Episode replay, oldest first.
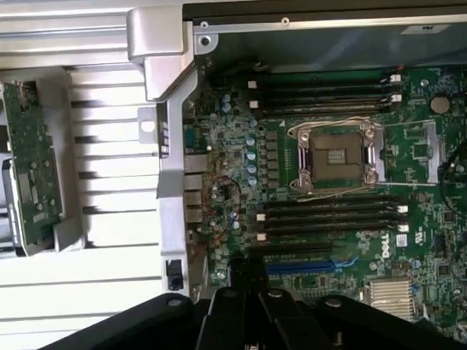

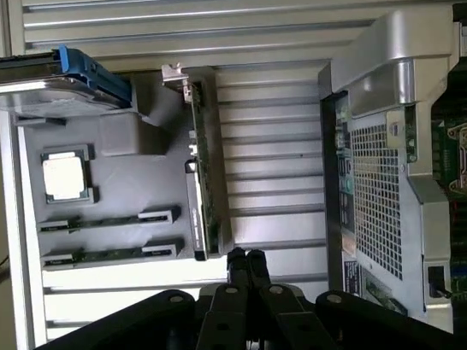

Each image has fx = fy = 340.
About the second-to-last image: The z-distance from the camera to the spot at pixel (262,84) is 0.351 metres.
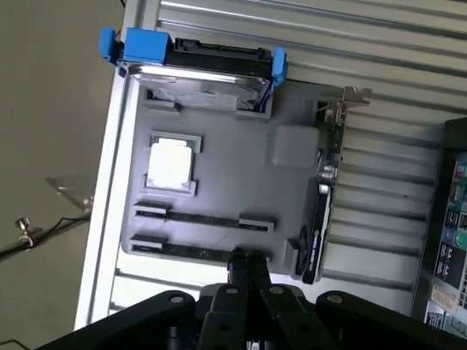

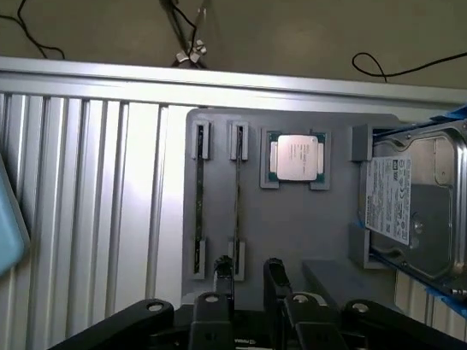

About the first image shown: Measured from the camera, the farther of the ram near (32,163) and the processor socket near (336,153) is the processor socket.
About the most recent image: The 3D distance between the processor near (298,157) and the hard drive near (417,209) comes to 0.115 metres.
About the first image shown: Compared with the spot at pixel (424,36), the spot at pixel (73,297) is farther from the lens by 0.112 metres.
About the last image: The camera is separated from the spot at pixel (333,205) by 0.329 metres.
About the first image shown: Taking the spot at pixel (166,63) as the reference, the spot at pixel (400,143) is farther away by 0.157 metres.
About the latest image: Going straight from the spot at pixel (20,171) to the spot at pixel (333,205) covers 0.312 metres.
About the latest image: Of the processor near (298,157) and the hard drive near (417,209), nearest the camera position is the hard drive.
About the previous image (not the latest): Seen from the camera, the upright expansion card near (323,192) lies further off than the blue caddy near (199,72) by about 0.078 metres.
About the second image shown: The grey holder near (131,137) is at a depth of 0.225 metres.
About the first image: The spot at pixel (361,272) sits 0.370 metres from the camera.
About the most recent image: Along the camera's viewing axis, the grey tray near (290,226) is 0.328 metres out.
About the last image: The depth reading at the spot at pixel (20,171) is 0.327 metres.
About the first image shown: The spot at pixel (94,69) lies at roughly 0.364 metres from the camera.
